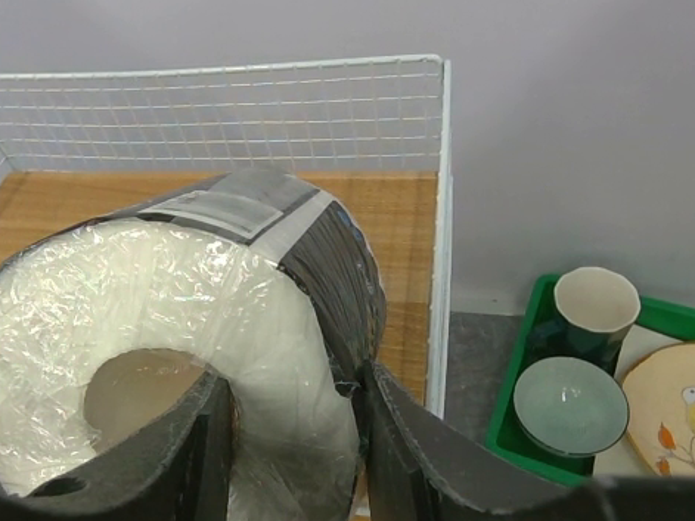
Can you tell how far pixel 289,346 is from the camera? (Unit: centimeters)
12.3 cm

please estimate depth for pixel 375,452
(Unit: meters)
0.113 m

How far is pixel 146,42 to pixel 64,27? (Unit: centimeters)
8.6 cm

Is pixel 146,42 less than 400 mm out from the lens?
no

